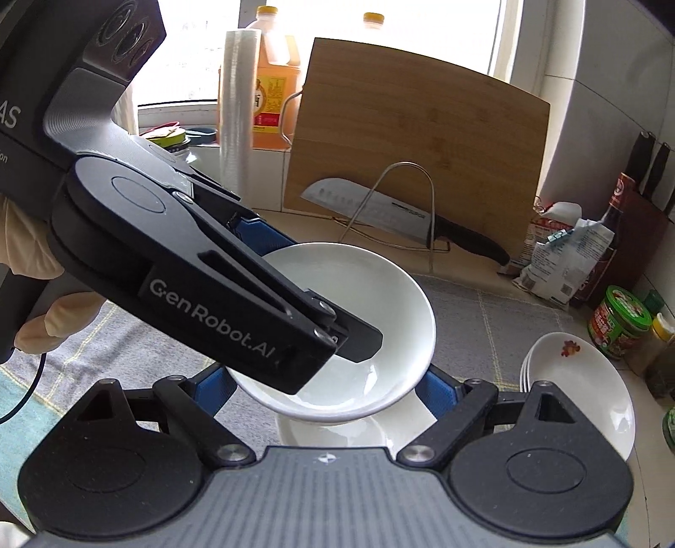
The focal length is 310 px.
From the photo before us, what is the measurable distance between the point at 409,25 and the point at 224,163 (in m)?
0.441

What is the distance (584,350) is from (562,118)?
36.6 cm

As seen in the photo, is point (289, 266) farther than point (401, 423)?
No

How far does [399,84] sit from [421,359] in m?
0.376

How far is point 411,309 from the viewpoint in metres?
0.154

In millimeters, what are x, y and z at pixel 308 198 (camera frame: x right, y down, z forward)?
(-25, -120, 414)

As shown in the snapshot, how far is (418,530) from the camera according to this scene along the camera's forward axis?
0.121 feet

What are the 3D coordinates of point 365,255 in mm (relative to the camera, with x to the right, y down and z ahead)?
(21, -17, 173)

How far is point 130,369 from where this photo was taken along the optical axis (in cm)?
25.8

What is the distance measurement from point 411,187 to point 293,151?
16.4 cm

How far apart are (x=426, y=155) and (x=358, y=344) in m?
0.337

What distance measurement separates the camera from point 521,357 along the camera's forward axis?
0.329m

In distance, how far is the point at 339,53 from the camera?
1.115 ft

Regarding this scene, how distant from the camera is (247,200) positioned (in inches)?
17.85

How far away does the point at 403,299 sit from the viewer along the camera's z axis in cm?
15.9

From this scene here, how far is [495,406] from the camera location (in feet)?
0.267

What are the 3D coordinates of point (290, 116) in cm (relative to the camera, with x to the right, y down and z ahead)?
(-5.7, -26.9, 44.3)

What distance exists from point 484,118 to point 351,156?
0.650 feet

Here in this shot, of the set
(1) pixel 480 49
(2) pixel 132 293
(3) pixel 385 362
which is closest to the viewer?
(2) pixel 132 293

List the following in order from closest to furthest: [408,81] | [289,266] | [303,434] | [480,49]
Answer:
[289,266] < [303,434] < [408,81] < [480,49]

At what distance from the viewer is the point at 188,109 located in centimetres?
53.5

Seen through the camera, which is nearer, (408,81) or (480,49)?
(408,81)

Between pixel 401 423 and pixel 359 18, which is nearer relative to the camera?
pixel 401 423
